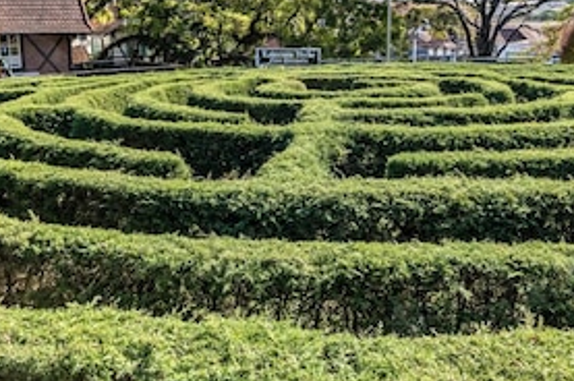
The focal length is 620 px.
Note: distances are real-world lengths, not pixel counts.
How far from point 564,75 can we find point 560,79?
101 centimetres

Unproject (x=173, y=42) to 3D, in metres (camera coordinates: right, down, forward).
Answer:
(-5.97, -7.74, 31.65)

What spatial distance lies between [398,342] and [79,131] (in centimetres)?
951

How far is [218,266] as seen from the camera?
18.4ft

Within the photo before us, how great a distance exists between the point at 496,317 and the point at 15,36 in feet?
88.4

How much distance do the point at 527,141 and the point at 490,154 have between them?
1.70m

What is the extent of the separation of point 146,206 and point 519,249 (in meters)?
4.13

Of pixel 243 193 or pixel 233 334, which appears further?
pixel 243 193

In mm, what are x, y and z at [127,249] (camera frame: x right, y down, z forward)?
(-1496, 537, 5836)

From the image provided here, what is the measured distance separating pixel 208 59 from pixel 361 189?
87.8ft

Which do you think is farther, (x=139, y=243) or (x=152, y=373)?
(x=139, y=243)

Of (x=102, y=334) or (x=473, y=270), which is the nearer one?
(x=102, y=334)

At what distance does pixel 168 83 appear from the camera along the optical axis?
17.7m

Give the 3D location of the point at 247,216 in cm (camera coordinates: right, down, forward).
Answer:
(-46, 28, 721)

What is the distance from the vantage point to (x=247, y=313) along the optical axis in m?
5.60

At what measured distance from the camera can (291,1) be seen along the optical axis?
3274 cm

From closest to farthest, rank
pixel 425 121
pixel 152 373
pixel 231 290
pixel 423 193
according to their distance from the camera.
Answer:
pixel 152 373 → pixel 231 290 → pixel 423 193 → pixel 425 121

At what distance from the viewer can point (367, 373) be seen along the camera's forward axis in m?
3.53

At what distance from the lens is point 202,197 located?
287 inches

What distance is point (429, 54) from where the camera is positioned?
183 feet

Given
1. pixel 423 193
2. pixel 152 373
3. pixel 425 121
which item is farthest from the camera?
pixel 425 121

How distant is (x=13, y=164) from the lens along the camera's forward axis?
8539 millimetres

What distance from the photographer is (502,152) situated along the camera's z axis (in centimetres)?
946
